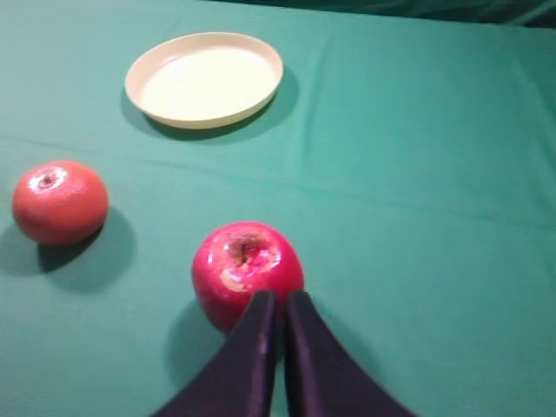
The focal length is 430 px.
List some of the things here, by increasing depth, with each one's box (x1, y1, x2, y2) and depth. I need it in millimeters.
red apple: [192, 222, 304, 334]; 290 mm
red apple: [12, 160, 109, 246]; 348 mm
white plate: [125, 32, 283, 129]; 538 mm

